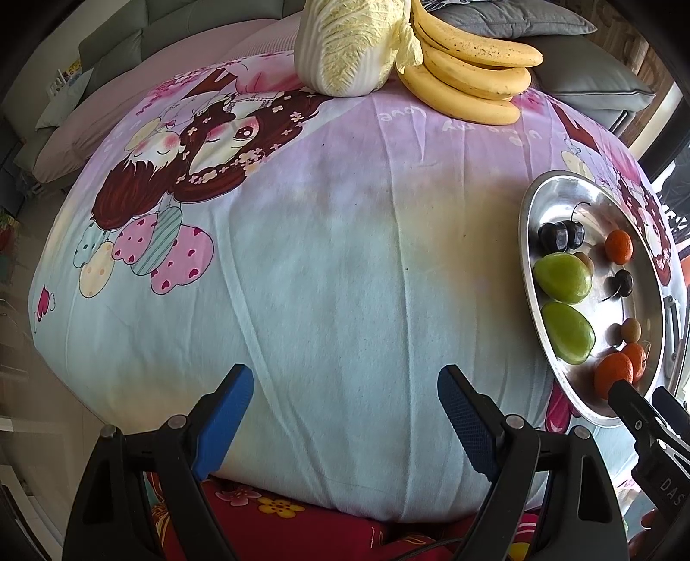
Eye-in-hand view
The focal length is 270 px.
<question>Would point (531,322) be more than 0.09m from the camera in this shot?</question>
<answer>Yes.</answer>
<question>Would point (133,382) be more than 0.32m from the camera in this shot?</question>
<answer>No.</answer>
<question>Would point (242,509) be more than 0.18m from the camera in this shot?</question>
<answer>No.</answer>
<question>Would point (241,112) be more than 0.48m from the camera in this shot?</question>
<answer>No.</answer>
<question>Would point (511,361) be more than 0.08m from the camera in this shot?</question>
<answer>Yes.</answer>
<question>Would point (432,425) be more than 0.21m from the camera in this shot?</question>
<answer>No.</answer>
